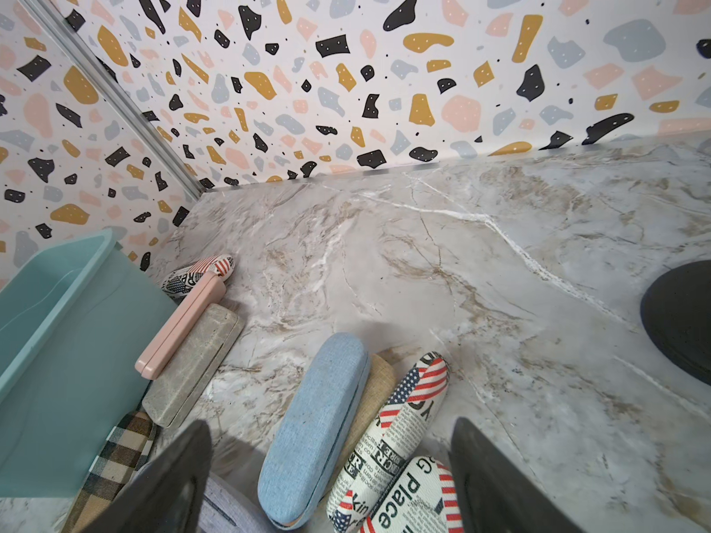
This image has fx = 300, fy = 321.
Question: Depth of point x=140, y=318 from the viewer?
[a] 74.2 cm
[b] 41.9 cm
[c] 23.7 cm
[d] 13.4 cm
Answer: b

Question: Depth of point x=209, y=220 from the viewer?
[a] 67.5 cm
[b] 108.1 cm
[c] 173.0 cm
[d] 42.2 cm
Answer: a

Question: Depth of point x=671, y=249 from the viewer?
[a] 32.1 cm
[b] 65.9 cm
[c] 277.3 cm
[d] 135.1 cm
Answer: a

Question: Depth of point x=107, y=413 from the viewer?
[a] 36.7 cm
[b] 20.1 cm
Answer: a

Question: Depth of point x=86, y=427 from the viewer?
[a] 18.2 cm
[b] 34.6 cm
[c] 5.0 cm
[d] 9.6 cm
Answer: b

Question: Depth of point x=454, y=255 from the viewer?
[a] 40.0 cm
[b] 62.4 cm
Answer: a

